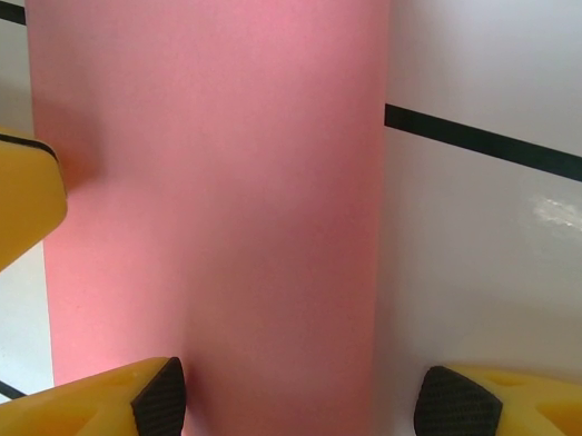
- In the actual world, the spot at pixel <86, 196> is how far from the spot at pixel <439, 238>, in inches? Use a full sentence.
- The actual distance between the spot at pixel <86, 196> and the spot at pixel <439, 238> is close to 3.0 inches.
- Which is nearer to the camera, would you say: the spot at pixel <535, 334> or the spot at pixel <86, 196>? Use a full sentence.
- For the spot at pixel <535, 334> versus the spot at pixel <86, 196>, closer to the camera is the spot at pixel <535, 334>.
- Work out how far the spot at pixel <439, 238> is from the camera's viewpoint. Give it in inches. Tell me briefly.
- The depth of the spot at pixel <439, 238> is 3.0 inches.
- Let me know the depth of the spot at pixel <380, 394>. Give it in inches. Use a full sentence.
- The spot at pixel <380, 394> has a depth from the camera of 3.4 inches.
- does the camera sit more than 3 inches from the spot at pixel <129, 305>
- yes
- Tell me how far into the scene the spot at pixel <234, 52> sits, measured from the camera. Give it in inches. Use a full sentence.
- The estimated depth of the spot at pixel <234, 52> from the camera is 3.2 inches.
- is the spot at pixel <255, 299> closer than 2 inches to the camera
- no
